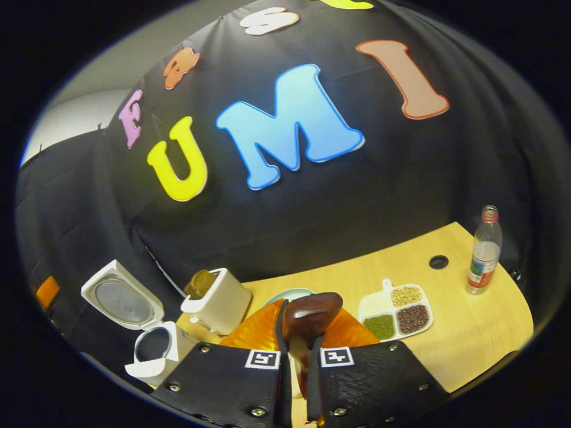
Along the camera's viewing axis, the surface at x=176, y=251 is 708 millimetres out.
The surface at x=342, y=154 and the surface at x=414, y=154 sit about 174 millimetres from each other.
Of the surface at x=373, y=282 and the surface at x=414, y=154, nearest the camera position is the surface at x=414, y=154.
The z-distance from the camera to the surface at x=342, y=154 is 396 millimetres.
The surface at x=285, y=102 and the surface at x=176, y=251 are 740 millimetres apart.
